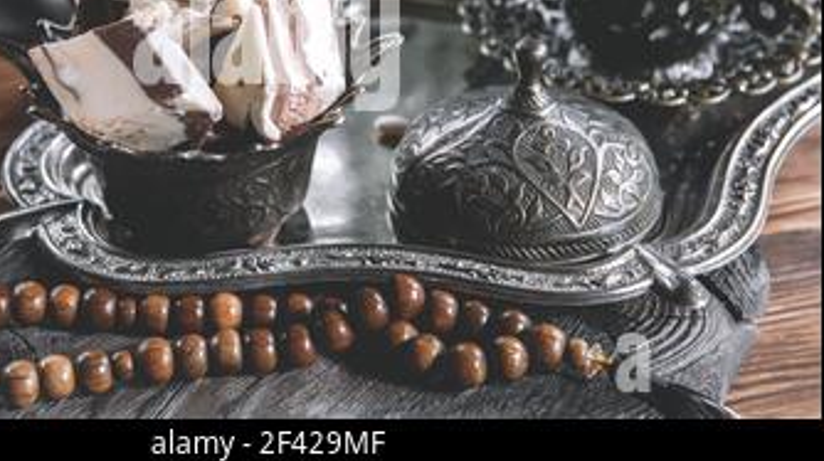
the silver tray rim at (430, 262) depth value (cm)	70.7
